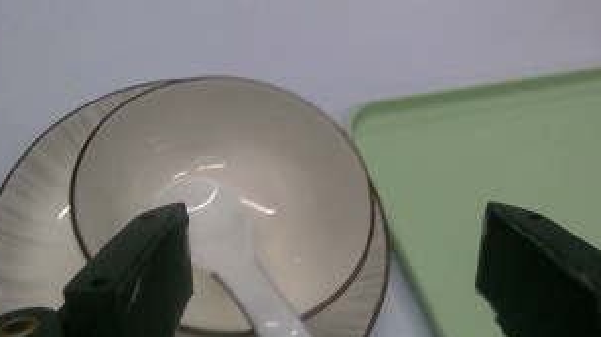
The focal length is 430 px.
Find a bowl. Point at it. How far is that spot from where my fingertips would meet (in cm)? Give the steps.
Where the fingertips would meet: at (332, 227), depth: about 11.2 cm
Bowl: at (294, 162), depth: about 20.0 cm
Ahead = object depth - fingertip depth = 20.0 - 11.2 = 8.8 cm
Right of the fingertips: about -0.9 cm
Down from the fingertips: about -2.5 cm
Total distance = sqrt(ahead^2 + right^2 + down^2) = sqrt(8.8^2 + (-0.9)^2 + (-2.5)^2) = 9.2 cm
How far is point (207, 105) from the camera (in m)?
0.20
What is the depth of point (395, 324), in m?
0.22
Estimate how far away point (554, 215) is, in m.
0.28
